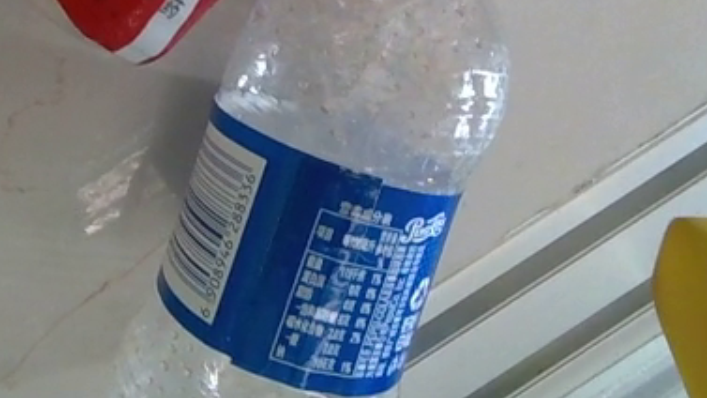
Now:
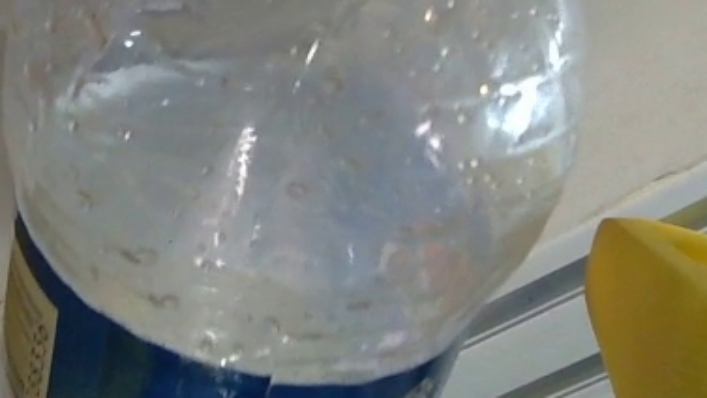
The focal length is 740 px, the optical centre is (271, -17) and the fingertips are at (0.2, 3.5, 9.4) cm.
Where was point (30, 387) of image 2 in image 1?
[233, 219]
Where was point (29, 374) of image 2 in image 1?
[232, 211]
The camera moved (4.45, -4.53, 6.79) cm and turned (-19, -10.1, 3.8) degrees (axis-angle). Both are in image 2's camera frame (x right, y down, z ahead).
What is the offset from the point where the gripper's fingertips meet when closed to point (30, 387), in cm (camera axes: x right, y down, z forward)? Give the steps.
In image 1: (233, 219)
Lens distortion: small
With the camera's turn undone = (233, 219) rotated by (19, 10.1, -3.8) degrees = (371, -36)
Shift in y = -36 - 387 = -423 px
Pixels from centre = -36 - (-17) = -19 px
Depth = (focal length × move down - pixels from centre × move ahead) / shift = (740 × (-4.53) - (-19) × 6.79) / (-423) = (-3352.2 - (-129.01)) / (-423) = -3223.19 / (-423) = 7.6 cm
Right of the camera = (x - centre x) × depth / focal length = (30 - 271) × 7.6 / 740 = -2.5 cm
Down from the camera = (y - centre y) × depth / focal length = (387 - (-17)) × 7.6 / 740 = 4.1 cm
From the fingertips = (right, down, depth) - fingertips = (-2.5, 4.1, 7.6) - (0.2, 3.5, 9.4) = (-2.7, 0.6, -1.8) cm
Between the fingers? maybe
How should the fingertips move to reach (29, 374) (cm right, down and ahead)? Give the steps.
In image 1: (232, 211)
Lens distortion: small
With the camera's turn undone = (232, 211) rotated by (19, 10.1, -3.8) degrees = (370, -43)
Shift in y = -43 - 374 = -417 px
Pixels from centre = -43 - (-17) = -26 px
Depth = (focal length × move down - pixels from centre × move ahead) / shift = (740 × (-4.53) - (-26) × 6.79) / (-417) = (-3352.2 - (-176.54)) / (-417) = -3175.66 / (-417) = 7.6 cm
Right of the camera = (x - centre x) × depth / focal length = (29 - 271) × 7.6 / 740 = -2.5 cm
Down from the camera = (y - centre y) × depth / focal length = (374 - (-17)) × 7.6 / 740 = 4.0 cm
From the fingertips = (right, down, depth) - fingertips = (-2.5, 4.0, 7.6) - (0.2, 3.5, 9.4) = (-2.7, 0.5, -1.8) cm
Between the fingers? maybe
